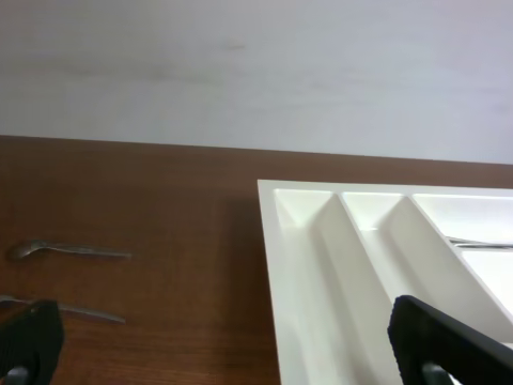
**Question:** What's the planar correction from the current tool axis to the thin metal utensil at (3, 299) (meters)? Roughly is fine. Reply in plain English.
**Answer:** In the gripper frame, pointing the fingers straight at the thin metal utensil at (3, 299) calls for a shift of 0.20 m left and 0.15 m down.

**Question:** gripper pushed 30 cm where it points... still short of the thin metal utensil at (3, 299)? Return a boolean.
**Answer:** false

